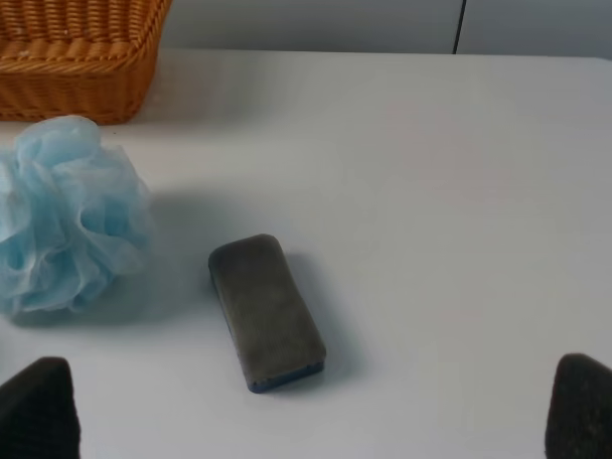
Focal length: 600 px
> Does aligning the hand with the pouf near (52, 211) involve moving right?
nope
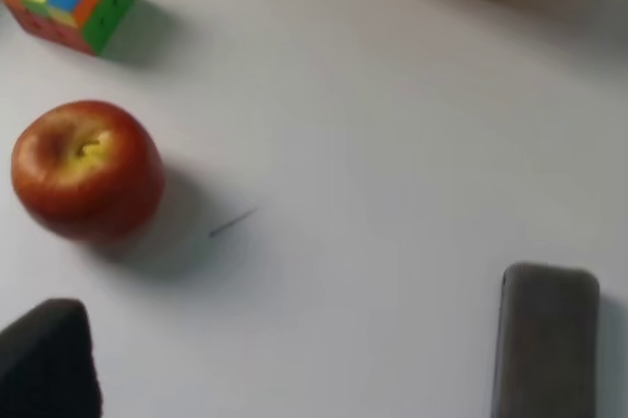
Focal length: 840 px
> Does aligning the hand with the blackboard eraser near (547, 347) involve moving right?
yep
